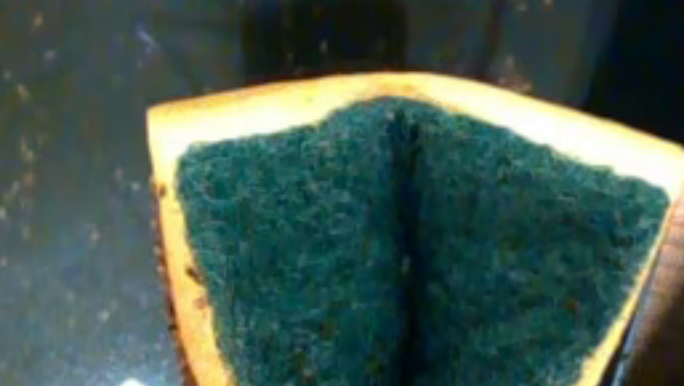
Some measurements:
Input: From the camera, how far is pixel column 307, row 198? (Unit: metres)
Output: 0.088
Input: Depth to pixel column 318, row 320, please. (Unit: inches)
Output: 3.4
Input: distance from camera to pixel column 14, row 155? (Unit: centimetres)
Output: 16.5
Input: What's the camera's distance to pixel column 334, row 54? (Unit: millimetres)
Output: 165
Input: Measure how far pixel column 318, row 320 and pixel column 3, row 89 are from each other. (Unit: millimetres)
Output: 104
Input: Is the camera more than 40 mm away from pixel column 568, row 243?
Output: yes
